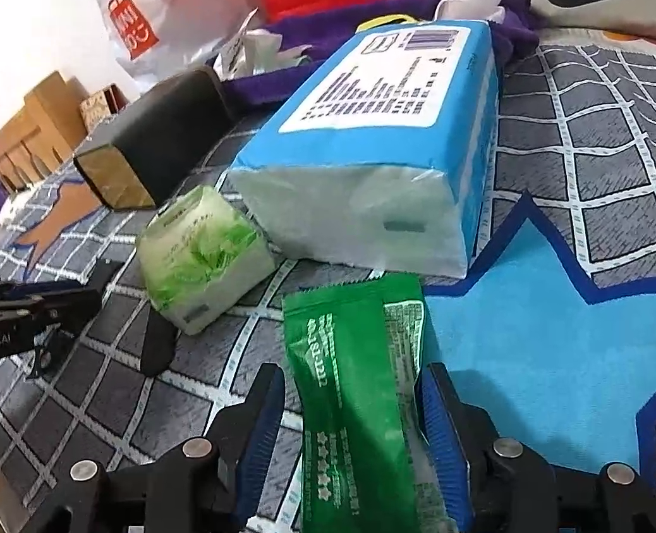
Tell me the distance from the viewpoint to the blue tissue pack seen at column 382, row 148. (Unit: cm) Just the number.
12.2
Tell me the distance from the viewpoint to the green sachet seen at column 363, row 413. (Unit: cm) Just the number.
10.4
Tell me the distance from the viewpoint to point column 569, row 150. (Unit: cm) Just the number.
17.0
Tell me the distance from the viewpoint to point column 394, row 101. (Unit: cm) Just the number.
13.7
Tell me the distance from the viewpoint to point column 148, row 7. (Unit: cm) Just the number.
39.7
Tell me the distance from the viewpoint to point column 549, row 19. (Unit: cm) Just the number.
30.6
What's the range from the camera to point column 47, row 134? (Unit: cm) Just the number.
85.2
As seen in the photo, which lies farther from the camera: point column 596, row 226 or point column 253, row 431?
point column 596, row 226
